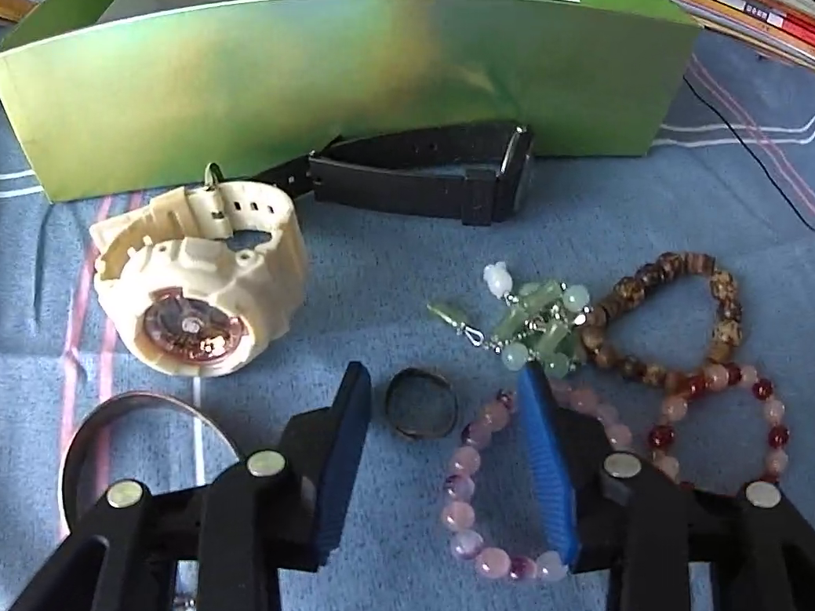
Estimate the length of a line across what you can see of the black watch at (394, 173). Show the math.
Actual size: about 9.1 cm
Endpoints: (262, 173), (529, 173)
Size in the image = 529 - 262 = 267 px
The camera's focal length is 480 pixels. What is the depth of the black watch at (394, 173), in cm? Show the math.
Distance = focal length * actual size / size in the image = 480 * 9.1 / 267 = 16.4 cm
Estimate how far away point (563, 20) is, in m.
0.149
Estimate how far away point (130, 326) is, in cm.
10.0
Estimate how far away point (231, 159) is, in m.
0.162
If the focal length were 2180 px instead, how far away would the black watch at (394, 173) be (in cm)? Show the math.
Distance = focal length * actual size / size in the image = 2180 * 9.1 / 267 = 74.3 cm
